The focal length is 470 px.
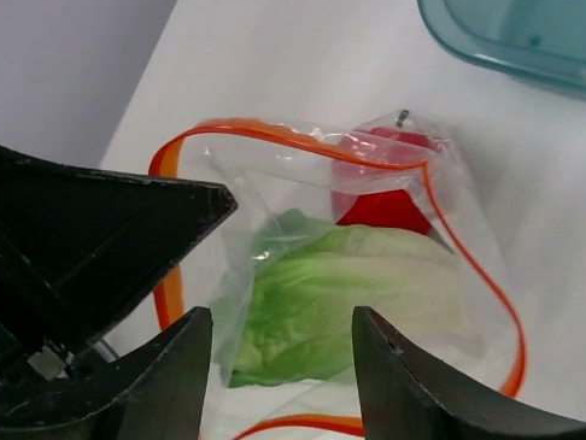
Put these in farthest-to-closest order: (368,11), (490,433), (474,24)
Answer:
(368,11), (474,24), (490,433)

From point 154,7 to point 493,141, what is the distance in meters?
0.516

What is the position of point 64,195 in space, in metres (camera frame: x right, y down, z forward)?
(-0.077, -0.008, 0.159)

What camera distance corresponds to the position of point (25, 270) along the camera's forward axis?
14.4cm

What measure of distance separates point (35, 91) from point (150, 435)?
2.043 ft

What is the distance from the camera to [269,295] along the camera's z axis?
28.1 cm

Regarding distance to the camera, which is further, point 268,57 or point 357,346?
point 268,57

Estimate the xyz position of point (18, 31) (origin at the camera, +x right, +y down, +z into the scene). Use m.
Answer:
(-0.318, -0.217, 0.557)

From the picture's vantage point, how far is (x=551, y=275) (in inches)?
11.57

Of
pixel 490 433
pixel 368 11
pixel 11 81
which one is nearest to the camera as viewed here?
pixel 490 433

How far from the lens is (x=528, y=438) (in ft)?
0.133

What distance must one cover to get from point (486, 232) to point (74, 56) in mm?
546

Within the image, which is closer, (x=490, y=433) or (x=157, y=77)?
(x=490, y=433)

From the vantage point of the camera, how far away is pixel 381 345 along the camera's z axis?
107mm

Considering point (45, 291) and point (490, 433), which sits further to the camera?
point (45, 291)

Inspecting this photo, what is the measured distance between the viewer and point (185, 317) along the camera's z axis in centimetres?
12.8

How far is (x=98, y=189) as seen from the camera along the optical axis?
6.54 inches

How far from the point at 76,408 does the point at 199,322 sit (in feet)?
0.186

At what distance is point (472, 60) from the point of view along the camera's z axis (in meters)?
0.281

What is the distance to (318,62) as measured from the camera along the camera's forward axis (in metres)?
0.449

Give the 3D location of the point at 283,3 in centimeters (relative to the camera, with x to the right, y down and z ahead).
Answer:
(-0.9, -22.1, 49.6)

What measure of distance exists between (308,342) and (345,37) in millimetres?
294

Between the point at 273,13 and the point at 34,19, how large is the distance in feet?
0.953
